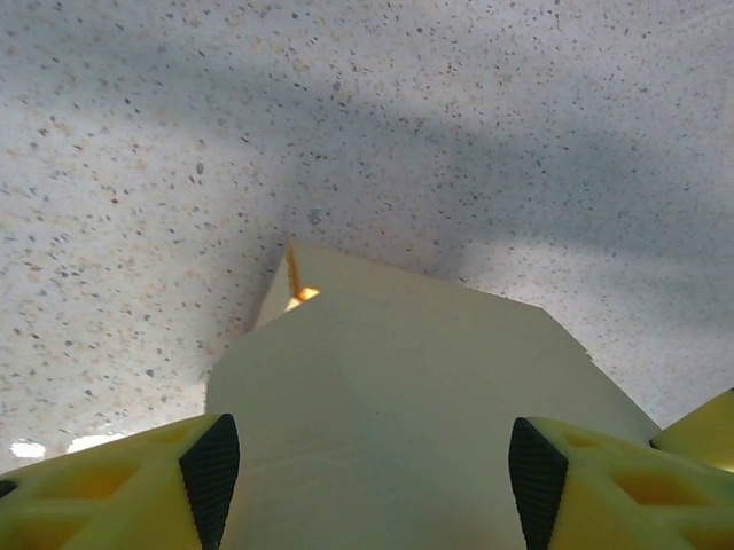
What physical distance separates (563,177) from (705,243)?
0.199m

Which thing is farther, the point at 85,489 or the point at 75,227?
the point at 75,227

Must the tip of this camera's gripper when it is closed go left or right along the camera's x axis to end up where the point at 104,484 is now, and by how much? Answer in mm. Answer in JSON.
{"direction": "left", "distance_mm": 42}

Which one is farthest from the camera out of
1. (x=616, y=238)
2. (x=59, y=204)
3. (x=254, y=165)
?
(x=616, y=238)

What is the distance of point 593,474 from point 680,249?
0.416 meters

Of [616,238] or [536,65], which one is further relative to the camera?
[616,238]

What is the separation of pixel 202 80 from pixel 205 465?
0.192 metres

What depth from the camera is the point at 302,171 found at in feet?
0.788

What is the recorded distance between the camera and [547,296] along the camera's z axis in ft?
1.093

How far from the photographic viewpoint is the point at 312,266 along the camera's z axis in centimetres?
22.4

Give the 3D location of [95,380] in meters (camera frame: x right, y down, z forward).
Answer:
(-0.131, 0.052, 0.214)

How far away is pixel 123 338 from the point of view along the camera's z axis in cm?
21.6

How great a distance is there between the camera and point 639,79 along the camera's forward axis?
1.112ft

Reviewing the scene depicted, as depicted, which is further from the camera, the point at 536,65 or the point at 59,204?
the point at 536,65

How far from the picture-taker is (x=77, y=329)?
207mm

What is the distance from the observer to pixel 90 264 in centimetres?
20.5

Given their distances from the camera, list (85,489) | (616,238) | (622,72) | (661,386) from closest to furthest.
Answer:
(85,489) < (622,72) < (616,238) < (661,386)

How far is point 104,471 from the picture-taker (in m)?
0.069

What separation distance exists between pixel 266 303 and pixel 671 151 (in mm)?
354

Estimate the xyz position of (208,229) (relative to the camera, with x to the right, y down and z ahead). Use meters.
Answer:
(-0.080, -0.022, 0.224)

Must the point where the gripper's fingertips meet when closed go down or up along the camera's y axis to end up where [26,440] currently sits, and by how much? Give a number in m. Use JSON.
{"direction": "down", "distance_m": 0.043}

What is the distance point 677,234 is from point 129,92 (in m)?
0.428

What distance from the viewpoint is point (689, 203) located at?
390 millimetres

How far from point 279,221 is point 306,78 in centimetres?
7.6

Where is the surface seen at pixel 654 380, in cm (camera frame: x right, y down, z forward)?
(26.6, 9.9, 41.0)

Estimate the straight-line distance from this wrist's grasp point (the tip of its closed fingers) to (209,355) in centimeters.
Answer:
16.5

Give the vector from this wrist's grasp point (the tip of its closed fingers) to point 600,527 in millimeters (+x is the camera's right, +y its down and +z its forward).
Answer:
(30, 0, -34)
